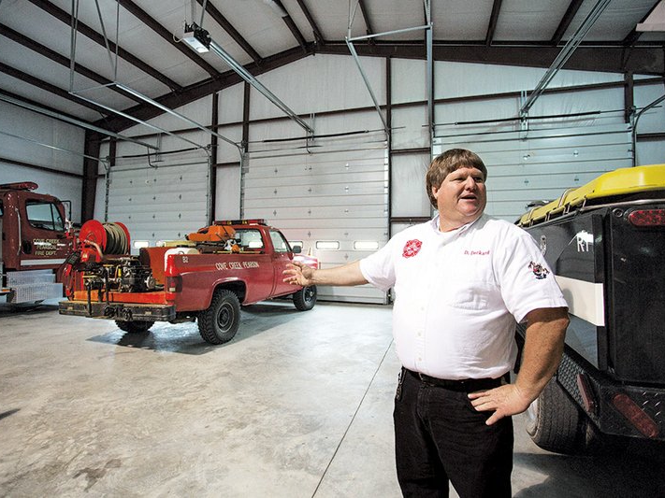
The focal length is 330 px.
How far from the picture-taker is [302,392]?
325 cm

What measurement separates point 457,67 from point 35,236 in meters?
10.9

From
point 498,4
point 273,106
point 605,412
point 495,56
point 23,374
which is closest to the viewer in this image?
point 605,412

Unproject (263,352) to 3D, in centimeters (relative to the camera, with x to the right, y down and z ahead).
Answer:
(-95, 141, 449)

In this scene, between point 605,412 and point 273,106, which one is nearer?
point 605,412

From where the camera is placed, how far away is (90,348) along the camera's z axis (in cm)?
455

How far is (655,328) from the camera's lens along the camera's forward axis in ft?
4.54

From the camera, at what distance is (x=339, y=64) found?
990 cm

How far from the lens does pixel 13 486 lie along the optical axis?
1839mm

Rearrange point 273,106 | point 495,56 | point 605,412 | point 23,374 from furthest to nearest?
point 273,106
point 495,56
point 23,374
point 605,412

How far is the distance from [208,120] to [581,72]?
10.6m

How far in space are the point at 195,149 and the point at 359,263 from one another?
36.6 ft

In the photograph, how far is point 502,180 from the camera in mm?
8584

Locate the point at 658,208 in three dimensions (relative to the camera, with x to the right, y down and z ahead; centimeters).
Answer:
(126, -16, 136)

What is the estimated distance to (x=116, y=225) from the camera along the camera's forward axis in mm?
5597

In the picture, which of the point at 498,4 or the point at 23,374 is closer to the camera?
the point at 23,374

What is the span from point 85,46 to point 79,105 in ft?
10.5

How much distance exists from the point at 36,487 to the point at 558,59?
9.18m

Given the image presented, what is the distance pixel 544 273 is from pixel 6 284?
8.79 meters

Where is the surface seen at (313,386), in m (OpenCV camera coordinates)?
(-0.20, 1.41, 3.42)

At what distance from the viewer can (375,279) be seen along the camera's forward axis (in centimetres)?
169

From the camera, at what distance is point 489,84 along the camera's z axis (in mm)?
8809

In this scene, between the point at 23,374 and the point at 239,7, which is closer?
the point at 23,374
